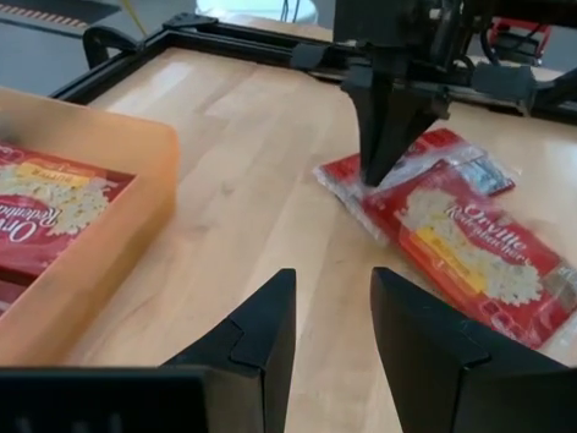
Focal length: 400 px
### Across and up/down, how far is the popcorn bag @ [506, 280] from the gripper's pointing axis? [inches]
5 in to the right / 3 in down

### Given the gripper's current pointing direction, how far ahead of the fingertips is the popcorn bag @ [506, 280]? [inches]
6 in

